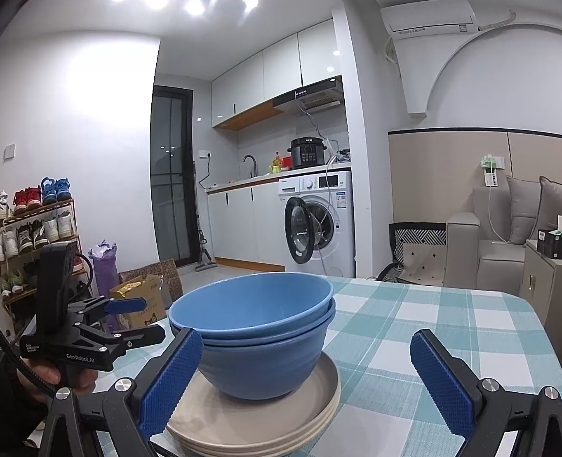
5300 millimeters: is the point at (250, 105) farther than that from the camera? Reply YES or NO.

NO.

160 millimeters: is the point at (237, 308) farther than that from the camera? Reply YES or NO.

YES.

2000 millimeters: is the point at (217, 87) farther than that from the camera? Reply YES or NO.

YES.

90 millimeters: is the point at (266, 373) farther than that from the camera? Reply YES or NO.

YES.

